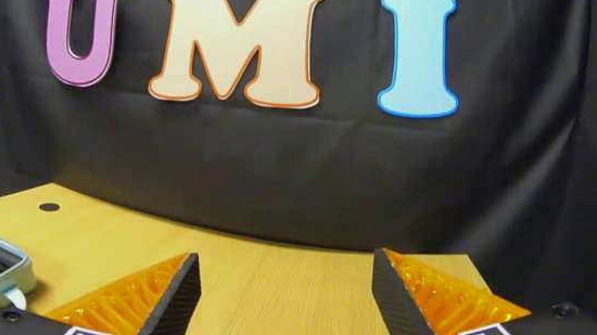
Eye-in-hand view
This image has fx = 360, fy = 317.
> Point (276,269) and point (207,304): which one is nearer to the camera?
point (207,304)
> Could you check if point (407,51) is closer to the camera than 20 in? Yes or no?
no
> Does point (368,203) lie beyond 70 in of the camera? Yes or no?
no
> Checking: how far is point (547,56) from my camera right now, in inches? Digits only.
25.1
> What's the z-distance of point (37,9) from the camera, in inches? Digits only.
26.0
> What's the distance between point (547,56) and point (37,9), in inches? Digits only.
53.0
